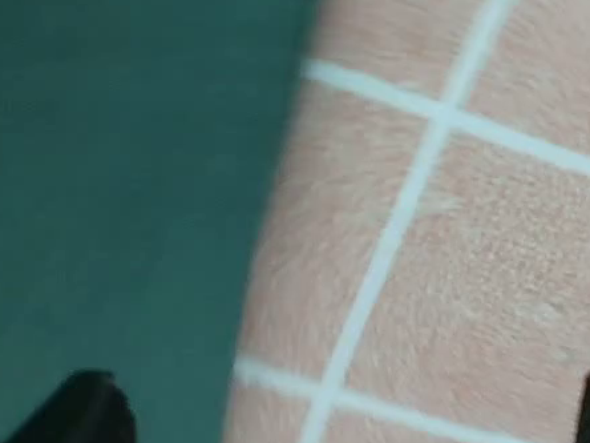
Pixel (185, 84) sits 165 mm from the camera.
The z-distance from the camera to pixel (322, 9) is 159 mm.
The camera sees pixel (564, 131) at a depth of 165 mm.
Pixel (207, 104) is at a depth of 166 mm.
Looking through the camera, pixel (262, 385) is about 187 mm away.
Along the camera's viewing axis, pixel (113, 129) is 168 mm out.
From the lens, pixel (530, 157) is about 167 mm away.
